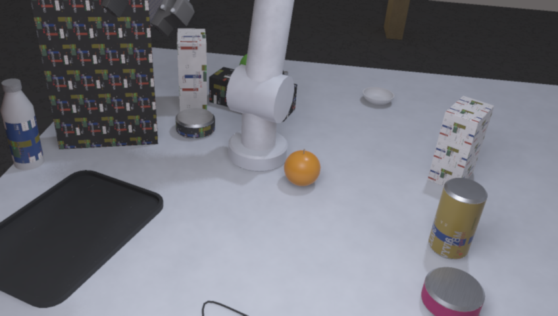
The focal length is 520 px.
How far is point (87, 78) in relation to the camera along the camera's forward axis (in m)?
0.98

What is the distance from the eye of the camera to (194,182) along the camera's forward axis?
98.6 cm

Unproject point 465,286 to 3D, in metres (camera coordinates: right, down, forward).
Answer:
(0.269, 0.185, 0.753)

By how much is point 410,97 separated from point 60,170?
865 mm

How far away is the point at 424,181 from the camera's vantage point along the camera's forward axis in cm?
103.8

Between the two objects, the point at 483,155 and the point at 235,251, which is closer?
the point at 235,251

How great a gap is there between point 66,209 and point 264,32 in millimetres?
459

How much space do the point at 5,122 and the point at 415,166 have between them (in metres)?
0.79

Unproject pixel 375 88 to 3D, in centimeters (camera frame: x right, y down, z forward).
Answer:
(24.9, -18.0, 135.1)

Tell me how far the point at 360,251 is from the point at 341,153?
0.982ft

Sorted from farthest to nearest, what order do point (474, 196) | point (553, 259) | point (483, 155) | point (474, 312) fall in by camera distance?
point (483, 155)
point (553, 259)
point (474, 196)
point (474, 312)

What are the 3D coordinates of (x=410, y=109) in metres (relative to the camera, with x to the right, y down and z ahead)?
(0.328, -0.121, 1.304)

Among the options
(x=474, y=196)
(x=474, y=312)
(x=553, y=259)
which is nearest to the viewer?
(x=474, y=312)

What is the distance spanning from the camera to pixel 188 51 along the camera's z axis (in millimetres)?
1133

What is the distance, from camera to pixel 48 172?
0.98 meters

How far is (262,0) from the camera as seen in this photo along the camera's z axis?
0.91 metres

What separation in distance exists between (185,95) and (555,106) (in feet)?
3.14

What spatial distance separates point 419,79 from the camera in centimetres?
146.6

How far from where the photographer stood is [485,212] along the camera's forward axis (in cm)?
96.5

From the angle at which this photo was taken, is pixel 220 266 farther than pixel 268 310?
Yes

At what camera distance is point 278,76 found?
3.168 feet

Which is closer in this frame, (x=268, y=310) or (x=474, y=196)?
(x=268, y=310)

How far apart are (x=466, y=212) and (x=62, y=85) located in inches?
29.47
